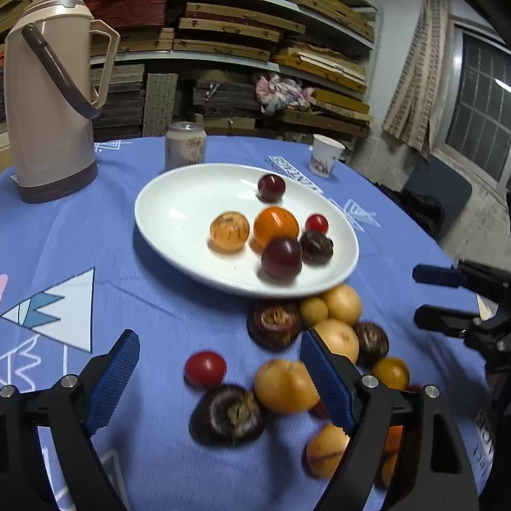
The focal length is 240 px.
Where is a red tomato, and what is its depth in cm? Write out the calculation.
Position in the image: (205, 368)
Edge pixels: (183, 370), (227, 370)
Span in the image = 227 - 183 = 44 px
Real span ≈ 2.8 cm
Depth = focal length × real span / span in the image = 240 × 2.8 / 44 = 15.3 cm
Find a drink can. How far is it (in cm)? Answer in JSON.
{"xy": [185, 146], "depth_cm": 31.9}
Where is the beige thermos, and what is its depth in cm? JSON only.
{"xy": [49, 102], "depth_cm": 20.7}
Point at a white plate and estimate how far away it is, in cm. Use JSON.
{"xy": [180, 204], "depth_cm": 29.3}
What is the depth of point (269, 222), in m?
0.228
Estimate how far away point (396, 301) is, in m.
0.233
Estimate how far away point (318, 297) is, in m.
0.192
